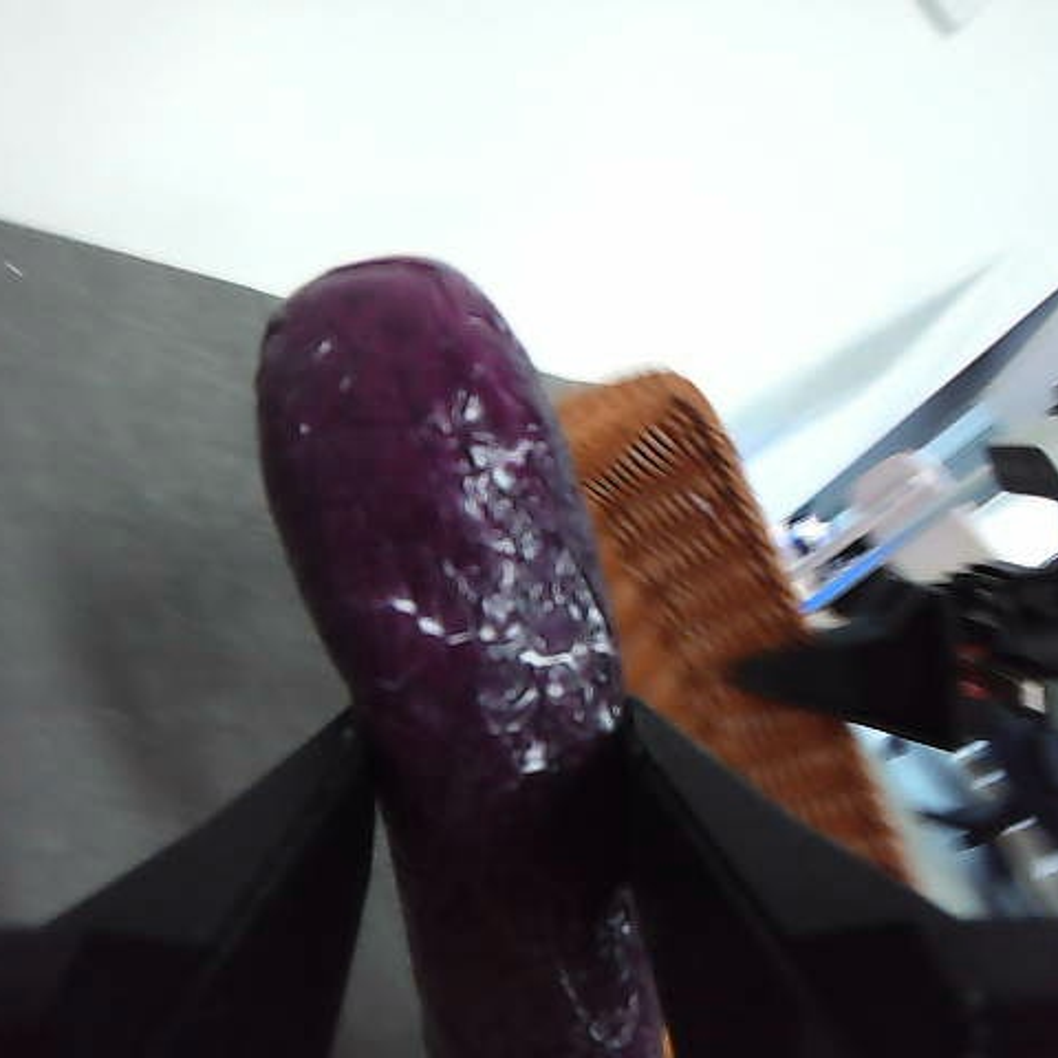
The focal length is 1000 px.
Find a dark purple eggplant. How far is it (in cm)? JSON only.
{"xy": [419, 474], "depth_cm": 10.2}
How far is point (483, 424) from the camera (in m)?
0.105
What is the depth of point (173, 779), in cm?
46.3
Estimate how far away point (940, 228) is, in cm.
113.4
